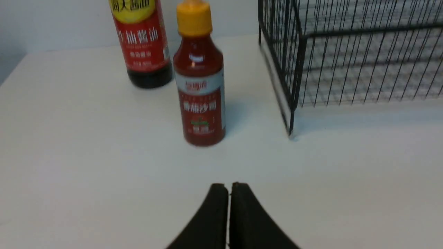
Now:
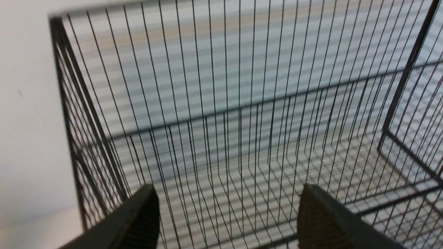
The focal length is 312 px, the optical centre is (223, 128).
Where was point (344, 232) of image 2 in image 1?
on the gripper
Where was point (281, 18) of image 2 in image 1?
out of view
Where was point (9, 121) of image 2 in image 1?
out of view
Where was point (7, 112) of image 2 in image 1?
out of view
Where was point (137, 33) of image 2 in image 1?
out of view
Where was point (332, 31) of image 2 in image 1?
out of view
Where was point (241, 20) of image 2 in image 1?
out of view
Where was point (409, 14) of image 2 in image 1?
out of view
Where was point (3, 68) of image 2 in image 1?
out of view
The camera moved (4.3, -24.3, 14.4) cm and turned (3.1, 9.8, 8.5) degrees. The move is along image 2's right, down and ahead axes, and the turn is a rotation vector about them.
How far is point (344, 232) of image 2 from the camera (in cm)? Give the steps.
Match in image 1: it moves with the camera, so can't triangulate
Estimated depth ≈ 8.2 cm
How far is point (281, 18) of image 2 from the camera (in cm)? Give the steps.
Match in image 1: out of view, so can't triangulate
Estimated depth ≈ 33.7 cm
